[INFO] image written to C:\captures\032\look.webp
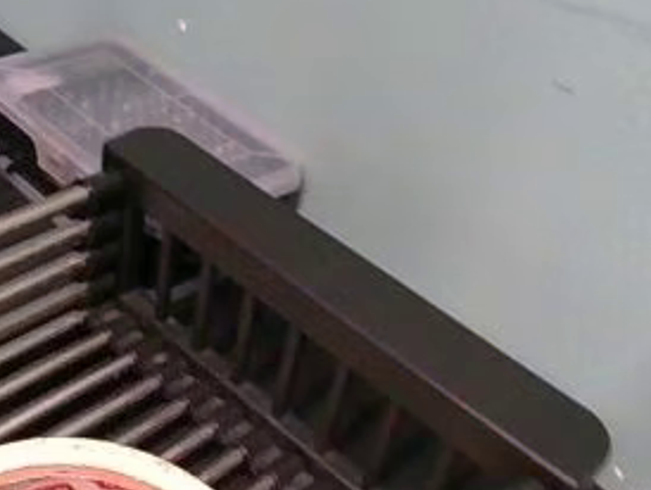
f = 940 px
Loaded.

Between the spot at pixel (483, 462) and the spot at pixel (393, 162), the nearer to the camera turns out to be the spot at pixel (483, 462).
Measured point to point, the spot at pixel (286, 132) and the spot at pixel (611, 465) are 8.3 in apart.
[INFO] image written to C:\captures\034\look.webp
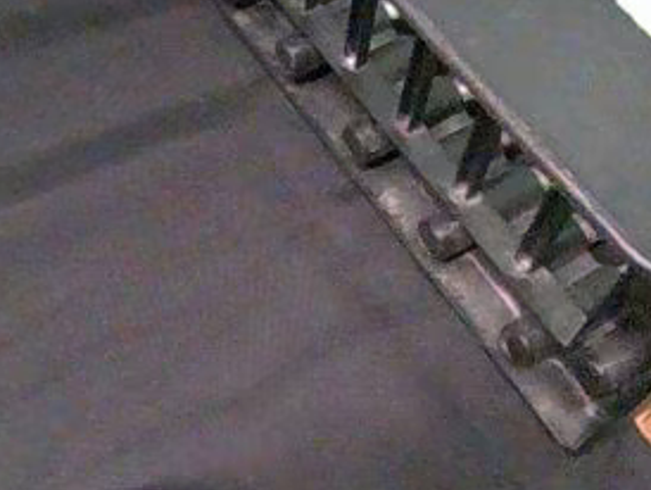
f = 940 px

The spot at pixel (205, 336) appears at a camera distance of 8.6 in.
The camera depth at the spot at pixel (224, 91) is 10.2 in.
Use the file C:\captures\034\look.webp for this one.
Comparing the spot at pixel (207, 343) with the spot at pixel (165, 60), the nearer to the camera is the spot at pixel (207, 343).
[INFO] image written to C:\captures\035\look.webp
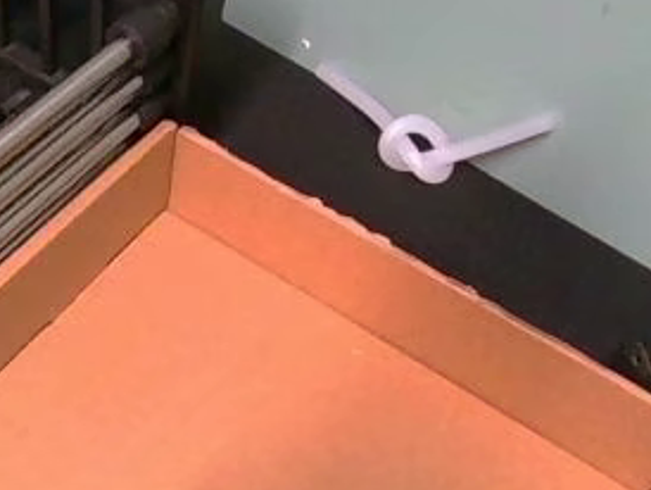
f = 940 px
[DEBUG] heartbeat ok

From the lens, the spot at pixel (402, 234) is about 14.0 in away.
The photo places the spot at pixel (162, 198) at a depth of 12.9 in.
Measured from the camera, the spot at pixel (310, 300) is 12.8 in away.
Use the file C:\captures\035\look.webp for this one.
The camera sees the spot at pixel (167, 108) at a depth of 12.3 in.
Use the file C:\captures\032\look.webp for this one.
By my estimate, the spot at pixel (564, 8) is 13.3 in from the camera.
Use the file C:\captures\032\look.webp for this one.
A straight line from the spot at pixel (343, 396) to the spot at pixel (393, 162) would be 5.0 in long.
